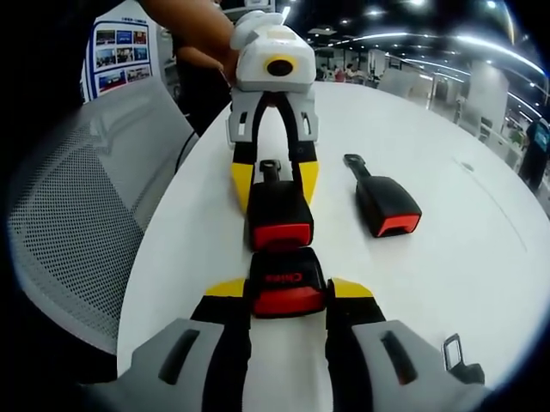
**Question:** Tell me if the spot at [253, 117] is farther away than the spot at [258, 330].
**Answer:** yes

**Question:** Compare the spot at [192, 224] with the spot at [238, 266]: which one is closer to the camera?
**Answer:** the spot at [238, 266]

**Question:** how far is it the spot at [135, 198] to the spot at [295, 143]
**Answer:** about 24.0 cm

**Question:** What depth does the camera see the spot at [279, 188] at?
**Answer:** about 17.9 cm

